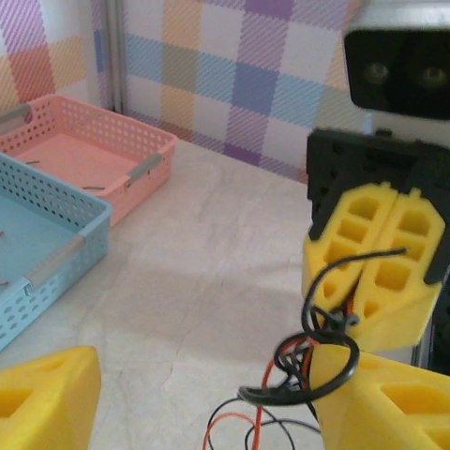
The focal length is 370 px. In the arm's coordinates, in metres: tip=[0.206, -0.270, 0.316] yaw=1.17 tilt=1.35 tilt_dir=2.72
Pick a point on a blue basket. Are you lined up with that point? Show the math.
Blue basket: pixel (57, 258)
Spot straight below the gripper: below the picture
Gap right in the picture ≈ -0.140 m
Gap up in the picture ≈ 0.240 m
Picture right, in the arm's axes = (cos(yaw), sin(yaw)) = (cos(1.17), sin(1.17)) = (0.390, 0.921)
Picture up, in the arm's axes = (-sin(yaw), cos(yaw)) = (-0.921, 0.390)
Move = gap right × picture right + gap up × picture up = -0.140 × (0.390, 0.921) + 0.240 × (-0.921, 0.390) = (-0.276, -0.035) m
Goal = tip + move = (0.206, -0.270) + (-0.276, -0.035) = (-0.070, -0.305) m
Length of the move = √((-0.276)² + (-0.035)²) = 0.278 m
Lined up (within 0.02 m)? 0.278 ≥ 0.02, so no
